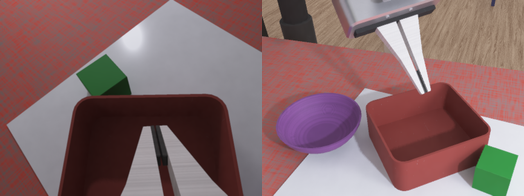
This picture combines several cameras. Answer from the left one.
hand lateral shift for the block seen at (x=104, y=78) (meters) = 0.048 left
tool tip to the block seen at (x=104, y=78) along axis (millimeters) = 117
